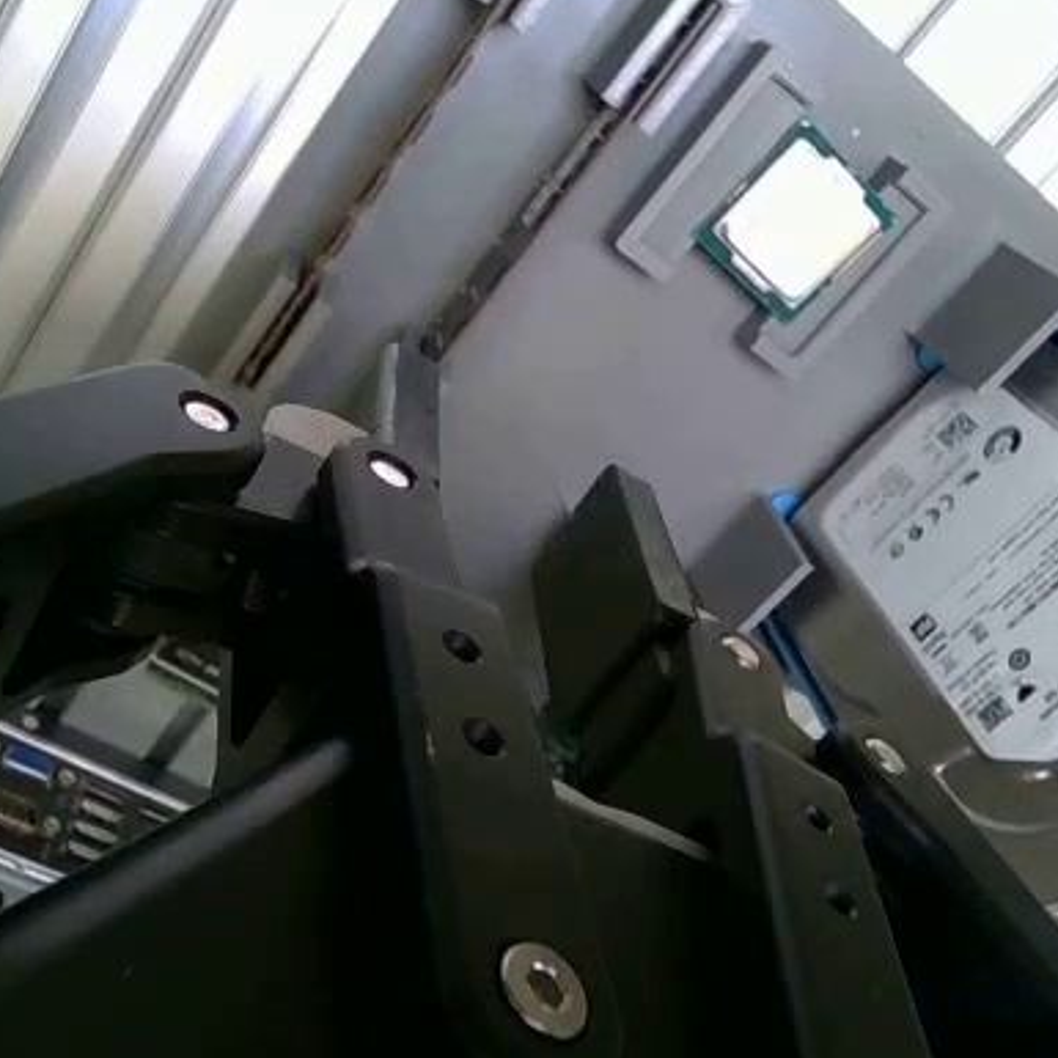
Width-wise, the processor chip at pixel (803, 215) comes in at 4 centimeters.
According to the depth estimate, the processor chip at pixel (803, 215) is 27 centimeters from the camera.
